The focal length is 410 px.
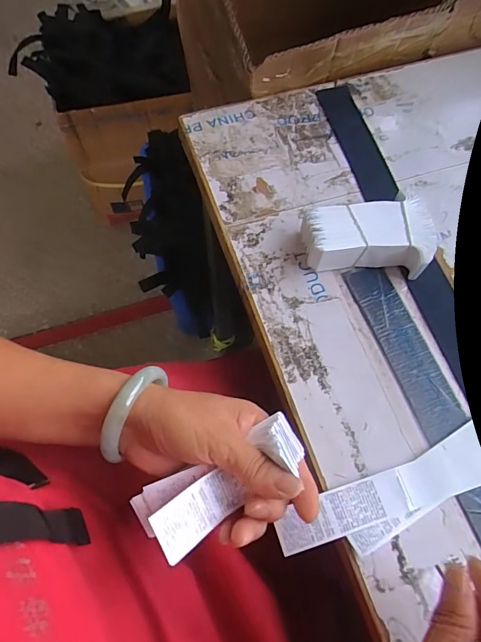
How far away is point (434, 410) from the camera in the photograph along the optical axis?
0.329 metres

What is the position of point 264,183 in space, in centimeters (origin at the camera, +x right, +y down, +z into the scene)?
(2.5, -14.0, 41.7)

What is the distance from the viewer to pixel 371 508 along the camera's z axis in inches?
11.61

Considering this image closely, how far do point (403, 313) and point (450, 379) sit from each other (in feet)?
0.221

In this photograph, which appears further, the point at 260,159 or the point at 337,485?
the point at 260,159

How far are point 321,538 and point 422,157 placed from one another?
385 mm

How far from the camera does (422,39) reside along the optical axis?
46.6 cm

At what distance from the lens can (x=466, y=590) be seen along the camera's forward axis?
0.223 meters

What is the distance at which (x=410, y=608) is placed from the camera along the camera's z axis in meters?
0.277

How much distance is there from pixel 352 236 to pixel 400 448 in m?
0.178

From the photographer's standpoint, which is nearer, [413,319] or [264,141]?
[413,319]

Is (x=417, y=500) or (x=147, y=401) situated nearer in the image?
(x=147, y=401)

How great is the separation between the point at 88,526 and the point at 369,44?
1.736 ft

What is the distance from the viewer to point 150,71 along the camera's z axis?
3.165 ft

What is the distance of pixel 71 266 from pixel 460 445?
1145mm

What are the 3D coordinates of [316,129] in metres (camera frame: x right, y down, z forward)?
(0.083, -0.209, 0.448)

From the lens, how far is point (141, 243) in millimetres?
909

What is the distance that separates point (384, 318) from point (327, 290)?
55 millimetres

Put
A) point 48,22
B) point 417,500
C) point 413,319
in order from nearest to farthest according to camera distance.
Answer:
point 417,500
point 413,319
point 48,22

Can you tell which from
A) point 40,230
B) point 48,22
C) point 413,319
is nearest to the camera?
point 413,319

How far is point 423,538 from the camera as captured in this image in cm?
29.4

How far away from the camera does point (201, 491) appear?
259 mm

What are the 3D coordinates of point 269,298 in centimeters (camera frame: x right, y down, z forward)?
(2.6, -2.0, 36.7)
